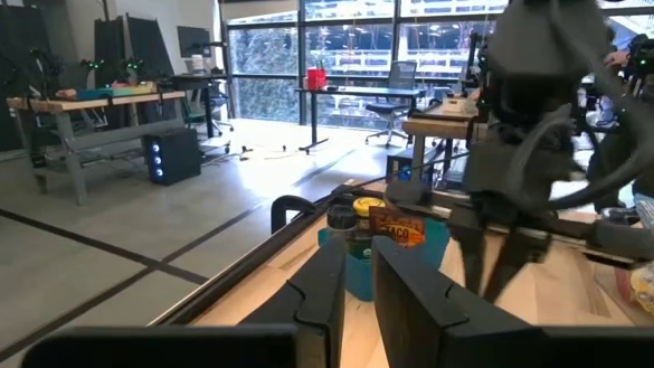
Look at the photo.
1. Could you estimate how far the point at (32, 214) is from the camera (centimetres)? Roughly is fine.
295 centimetres
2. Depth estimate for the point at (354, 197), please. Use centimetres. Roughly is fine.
86 centimetres
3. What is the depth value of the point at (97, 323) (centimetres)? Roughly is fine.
171 centimetres
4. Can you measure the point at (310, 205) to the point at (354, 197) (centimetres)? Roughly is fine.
15 centimetres
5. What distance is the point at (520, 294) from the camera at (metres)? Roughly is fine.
0.51 metres
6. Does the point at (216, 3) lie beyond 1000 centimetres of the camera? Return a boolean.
false
